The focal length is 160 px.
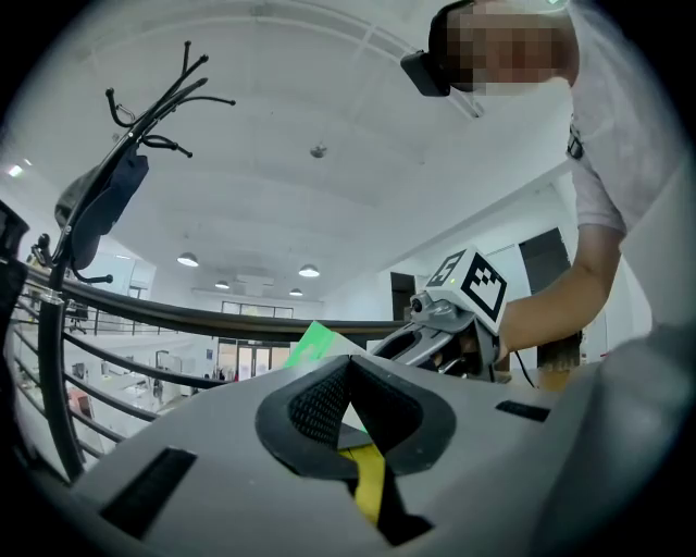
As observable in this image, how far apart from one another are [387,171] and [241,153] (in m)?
2.972

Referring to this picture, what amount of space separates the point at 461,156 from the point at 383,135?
4.654ft

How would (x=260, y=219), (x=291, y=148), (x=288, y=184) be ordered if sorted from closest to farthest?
(x=291, y=148) < (x=288, y=184) < (x=260, y=219)

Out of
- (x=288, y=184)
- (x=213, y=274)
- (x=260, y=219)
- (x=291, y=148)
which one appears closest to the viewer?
(x=291, y=148)

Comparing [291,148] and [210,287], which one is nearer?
[291,148]

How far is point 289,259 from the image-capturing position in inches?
240.22

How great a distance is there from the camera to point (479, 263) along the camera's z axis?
15.6 cm

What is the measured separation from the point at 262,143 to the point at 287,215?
80.75 inches

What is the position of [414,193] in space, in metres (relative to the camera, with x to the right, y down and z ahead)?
(1.392, -1.818, 3.073)

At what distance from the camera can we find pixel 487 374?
0.409ft

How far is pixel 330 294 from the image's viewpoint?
7.318 meters

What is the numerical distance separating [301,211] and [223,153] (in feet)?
7.479

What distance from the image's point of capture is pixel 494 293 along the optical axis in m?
0.145

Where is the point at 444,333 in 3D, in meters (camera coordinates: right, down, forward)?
(0.099, 0.056, 0.151)

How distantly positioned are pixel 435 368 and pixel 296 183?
406.9 centimetres

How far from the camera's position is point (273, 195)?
11.498ft

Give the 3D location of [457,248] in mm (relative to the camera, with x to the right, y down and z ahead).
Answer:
(3121, -895, 4171)

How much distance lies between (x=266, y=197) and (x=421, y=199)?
3528 mm

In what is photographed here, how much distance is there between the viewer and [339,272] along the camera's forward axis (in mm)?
6091

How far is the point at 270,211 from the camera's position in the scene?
3959mm

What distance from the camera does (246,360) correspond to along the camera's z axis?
569.6cm

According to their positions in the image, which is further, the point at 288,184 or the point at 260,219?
the point at 260,219

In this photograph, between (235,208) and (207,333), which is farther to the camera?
(235,208)
